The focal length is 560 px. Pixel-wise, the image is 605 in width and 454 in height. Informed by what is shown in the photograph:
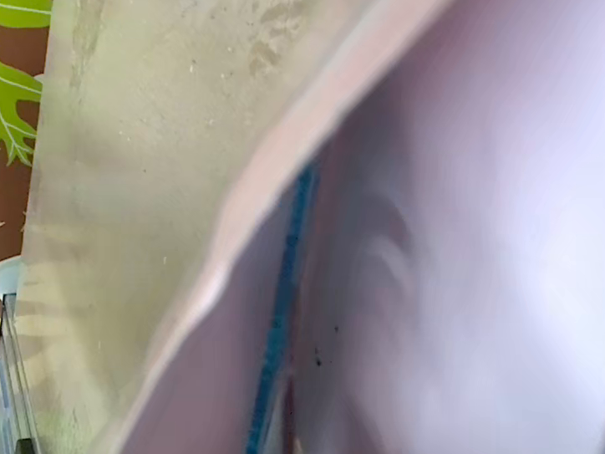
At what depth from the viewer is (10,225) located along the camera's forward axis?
592mm

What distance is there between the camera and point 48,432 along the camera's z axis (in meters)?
0.413

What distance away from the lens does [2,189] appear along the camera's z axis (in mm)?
576

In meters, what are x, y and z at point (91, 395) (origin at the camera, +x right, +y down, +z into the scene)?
(-0.124, 0.092, 0.324)

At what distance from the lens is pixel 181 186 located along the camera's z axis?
0.230m

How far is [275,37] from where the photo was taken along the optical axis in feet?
0.580

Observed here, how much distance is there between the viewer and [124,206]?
0.291 metres

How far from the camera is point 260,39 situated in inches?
7.30

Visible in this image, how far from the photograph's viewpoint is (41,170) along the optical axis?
0.493m

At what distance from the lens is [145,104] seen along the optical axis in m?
0.272
